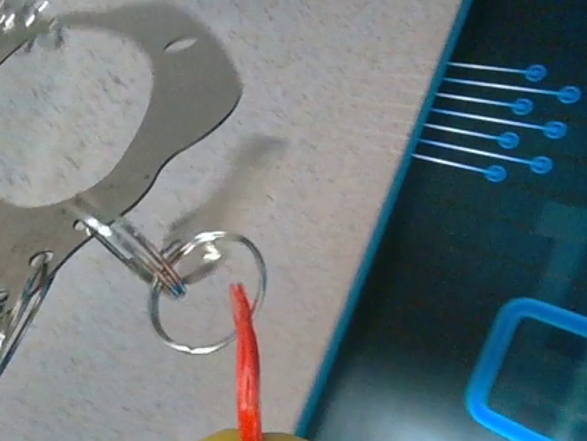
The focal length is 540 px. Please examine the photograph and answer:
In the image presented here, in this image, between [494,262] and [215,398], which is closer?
[215,398]

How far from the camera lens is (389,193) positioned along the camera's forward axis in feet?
1.99

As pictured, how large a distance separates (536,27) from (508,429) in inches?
16.21

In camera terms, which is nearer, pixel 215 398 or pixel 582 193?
pixel 215 398

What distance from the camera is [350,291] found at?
0.60 meters

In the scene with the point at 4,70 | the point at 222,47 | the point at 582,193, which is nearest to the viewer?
the point at 4,70

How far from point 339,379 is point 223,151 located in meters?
0.34

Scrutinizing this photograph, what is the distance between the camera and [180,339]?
0.42 m

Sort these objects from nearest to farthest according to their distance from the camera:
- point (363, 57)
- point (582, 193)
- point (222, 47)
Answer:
point (222, 47) < point (363, 57) < point (582, 193)

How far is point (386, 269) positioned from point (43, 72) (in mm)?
438

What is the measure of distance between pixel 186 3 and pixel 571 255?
41.3 centimetres

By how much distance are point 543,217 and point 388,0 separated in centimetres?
25.5

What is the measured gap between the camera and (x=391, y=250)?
2.061 ft

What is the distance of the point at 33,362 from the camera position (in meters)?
0.32

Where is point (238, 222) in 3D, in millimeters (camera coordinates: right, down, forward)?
(-44, 2, 433)

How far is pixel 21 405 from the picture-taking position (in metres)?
0.32

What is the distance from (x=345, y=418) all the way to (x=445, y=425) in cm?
11.3

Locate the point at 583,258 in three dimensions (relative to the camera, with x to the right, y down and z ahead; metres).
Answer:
(0.269, 0.036, 0.522)

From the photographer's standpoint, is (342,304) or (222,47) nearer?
(222,47)

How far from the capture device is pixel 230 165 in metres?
0.41

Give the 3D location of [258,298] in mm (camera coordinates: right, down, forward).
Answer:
(-32, 69, 475)

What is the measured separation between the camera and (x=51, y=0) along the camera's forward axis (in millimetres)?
279

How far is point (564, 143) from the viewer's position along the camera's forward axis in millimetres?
557
